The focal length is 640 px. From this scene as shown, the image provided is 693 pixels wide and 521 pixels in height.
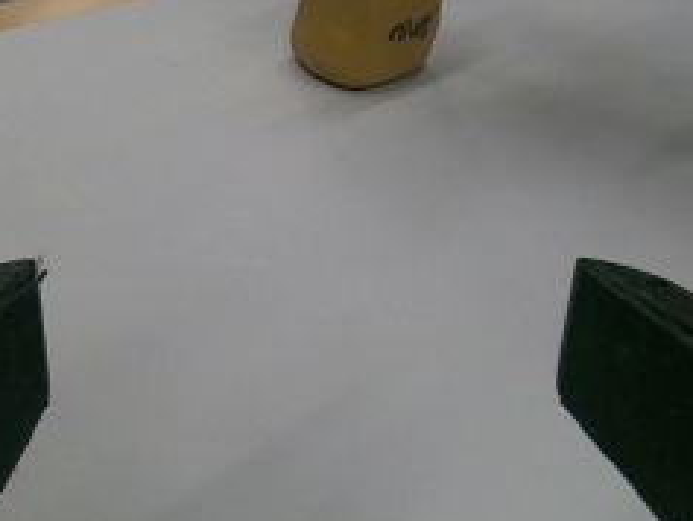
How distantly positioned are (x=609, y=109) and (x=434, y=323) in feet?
0.681

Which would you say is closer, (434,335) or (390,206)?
(434,335)

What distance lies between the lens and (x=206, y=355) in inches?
8.35

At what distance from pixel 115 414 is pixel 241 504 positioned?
0.160 feet

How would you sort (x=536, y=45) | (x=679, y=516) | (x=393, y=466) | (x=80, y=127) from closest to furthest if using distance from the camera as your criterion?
(x=679, y=516) < (x=393, y=466) < (x=80, y=127) < (x=536, y=45)

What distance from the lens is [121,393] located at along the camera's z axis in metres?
0.195

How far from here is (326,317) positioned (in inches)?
9.20

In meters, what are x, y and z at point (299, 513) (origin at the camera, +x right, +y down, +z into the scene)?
(-0.014, 0.071, 0.178)

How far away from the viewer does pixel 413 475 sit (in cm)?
19.4

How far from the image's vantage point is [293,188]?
0.287 metres

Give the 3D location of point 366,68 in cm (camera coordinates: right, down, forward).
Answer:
(1.0, -10.4, 35.0)

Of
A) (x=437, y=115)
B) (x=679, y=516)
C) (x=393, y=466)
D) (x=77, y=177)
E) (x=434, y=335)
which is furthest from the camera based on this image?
(x=437, y=115)

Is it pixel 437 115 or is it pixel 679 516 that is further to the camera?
pixel 437 115

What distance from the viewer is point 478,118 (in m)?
0.355

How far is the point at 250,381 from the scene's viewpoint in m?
0.208

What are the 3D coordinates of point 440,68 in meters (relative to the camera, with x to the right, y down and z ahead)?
(0.054, -0.115, 0.393)

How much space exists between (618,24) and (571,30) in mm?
40

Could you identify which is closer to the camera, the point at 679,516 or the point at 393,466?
the point at 679,516

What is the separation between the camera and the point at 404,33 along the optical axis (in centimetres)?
35.0

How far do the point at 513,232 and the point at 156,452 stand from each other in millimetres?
177

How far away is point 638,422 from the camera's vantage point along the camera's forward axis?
0.089 meters

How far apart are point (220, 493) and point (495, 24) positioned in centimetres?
38.0
